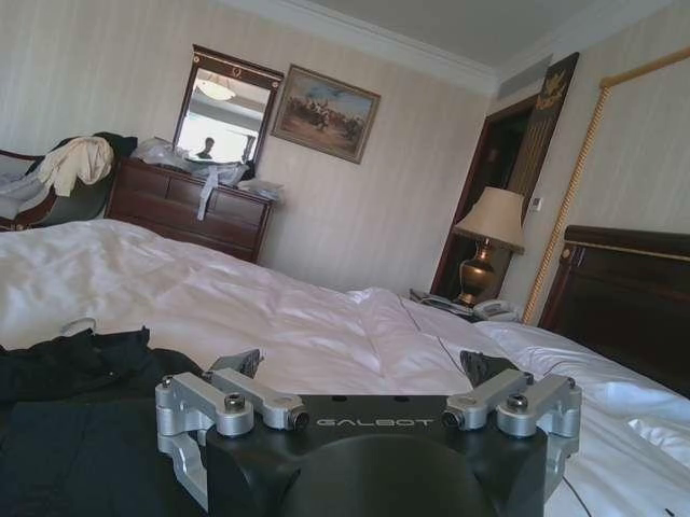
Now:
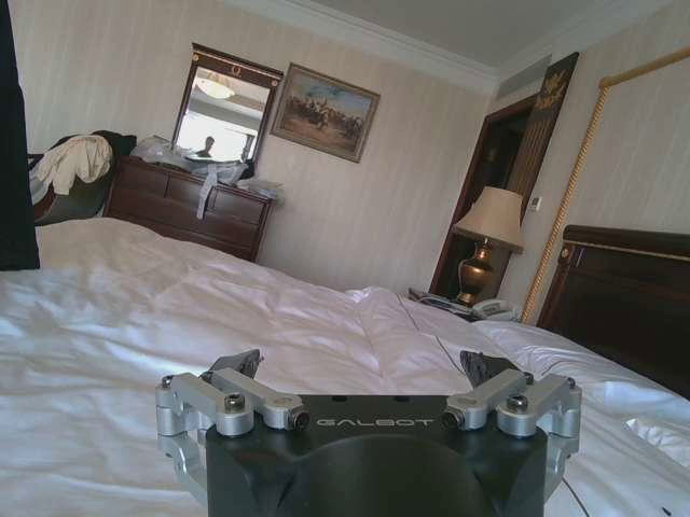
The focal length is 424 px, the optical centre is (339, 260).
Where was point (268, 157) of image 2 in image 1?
[269, 158]
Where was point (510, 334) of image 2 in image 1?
[511, 334]
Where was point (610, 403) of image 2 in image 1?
[612, 403]
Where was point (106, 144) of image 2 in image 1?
[107, 146]
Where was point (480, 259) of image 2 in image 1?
[481, 259]
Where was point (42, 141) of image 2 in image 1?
[44, 143]
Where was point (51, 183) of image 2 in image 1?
[52, 185]
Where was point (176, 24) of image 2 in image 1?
[176, 25]
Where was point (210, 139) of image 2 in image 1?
[210, 140]
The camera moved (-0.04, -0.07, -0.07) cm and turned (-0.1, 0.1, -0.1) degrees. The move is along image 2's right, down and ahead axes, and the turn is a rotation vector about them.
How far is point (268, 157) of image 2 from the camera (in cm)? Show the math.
In image 1: (269, 158)
Lens distortion: small
Without the rotation = (269, 158) rotated by (0.1, -0.1, 0.1) degrees = (268, 157)
Disparity in x = 268 - 268 = 0 px, too small to triangulate
Estimated depth ≈ 365.5 cm
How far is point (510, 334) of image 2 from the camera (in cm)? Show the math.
In image 1: (511, 334)
Lens distortion: small
Without the rotation = (511, 334) rotated by (0.1, -0.1, 0.1) degrees = (510, 333)
Disparity in y = 333 - 334 = -1 px, too small to triangulate
Estimated depth ≈ 167.1 cm
